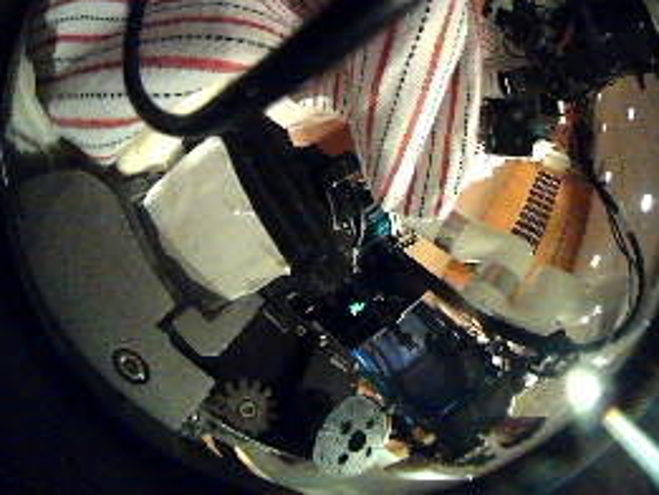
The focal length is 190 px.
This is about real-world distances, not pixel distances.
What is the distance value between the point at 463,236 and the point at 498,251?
0.079 metres

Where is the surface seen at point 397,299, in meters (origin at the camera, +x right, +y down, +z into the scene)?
(0.157, 0.133, 0.470)

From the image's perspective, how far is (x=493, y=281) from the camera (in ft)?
0.949

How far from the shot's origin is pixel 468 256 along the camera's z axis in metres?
0.350

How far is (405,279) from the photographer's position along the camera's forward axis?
1.669 feet

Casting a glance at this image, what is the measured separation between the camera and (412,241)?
0.553 metres

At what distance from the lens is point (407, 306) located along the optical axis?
0.438 meters

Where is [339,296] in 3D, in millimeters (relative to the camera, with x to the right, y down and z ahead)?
(26, 138, 561)

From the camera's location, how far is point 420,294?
0.448 metres

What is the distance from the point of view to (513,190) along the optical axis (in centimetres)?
344.9

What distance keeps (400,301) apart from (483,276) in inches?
7.81

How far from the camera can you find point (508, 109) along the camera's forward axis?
11.0cm

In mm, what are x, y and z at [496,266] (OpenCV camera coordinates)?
(297, 69, 295)

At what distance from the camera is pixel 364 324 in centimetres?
47.4
